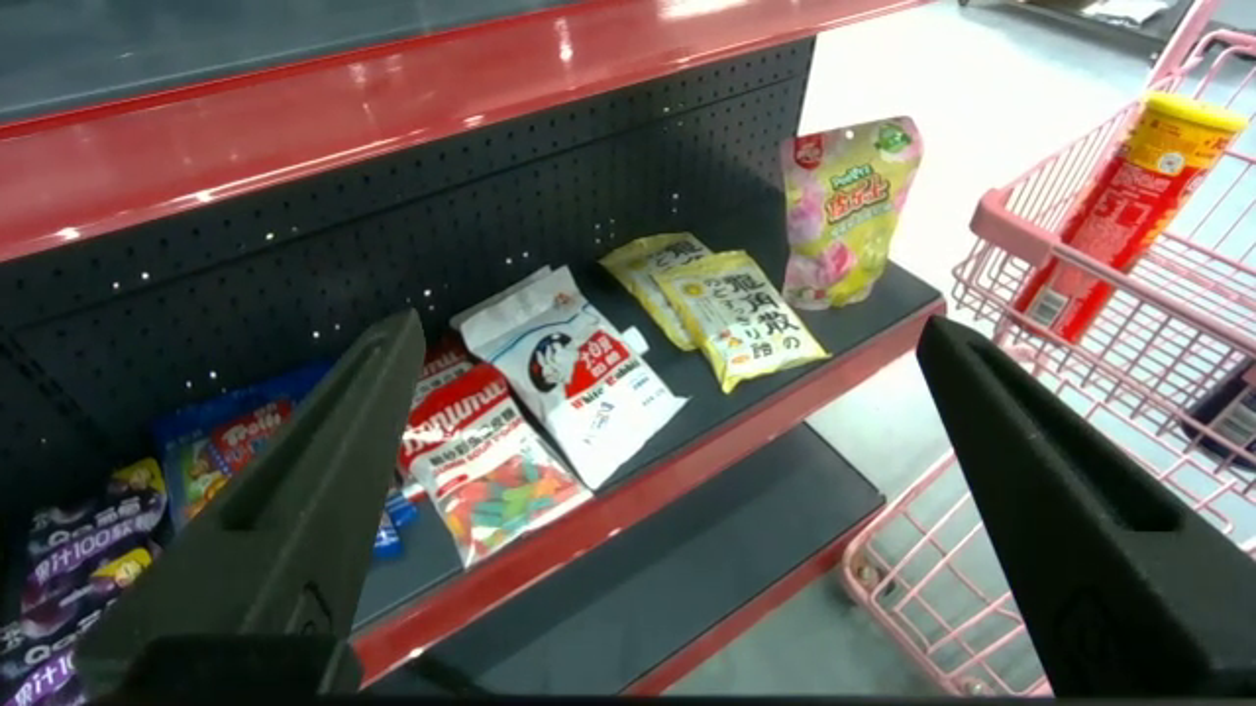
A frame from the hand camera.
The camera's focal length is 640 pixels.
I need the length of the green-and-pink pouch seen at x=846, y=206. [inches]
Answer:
7.8 in
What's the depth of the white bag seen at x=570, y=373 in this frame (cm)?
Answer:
63.1 cm
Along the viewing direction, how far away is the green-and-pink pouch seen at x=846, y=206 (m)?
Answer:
0.689 m
